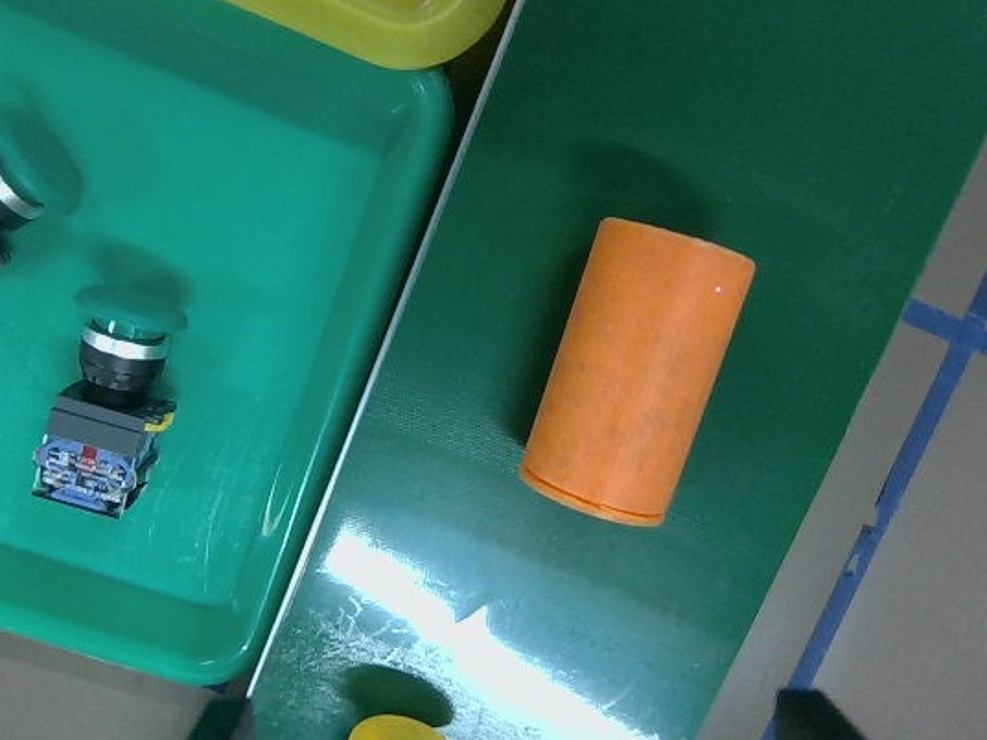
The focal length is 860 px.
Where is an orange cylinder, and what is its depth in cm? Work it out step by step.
Location: (660, 295)
Endpoints: (585, 512), (681, 236)
Size in pixels = sqrt((681 - 585)^2 + (512 - 236)^2) = 292 px
Real size: about 8.1 cm
Depth = focal length * real size / size in pixels = 860 * 8.1 / 292 = 23.9 cm
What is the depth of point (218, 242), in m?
0.323
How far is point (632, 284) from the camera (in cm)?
23.6
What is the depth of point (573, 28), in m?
0.249
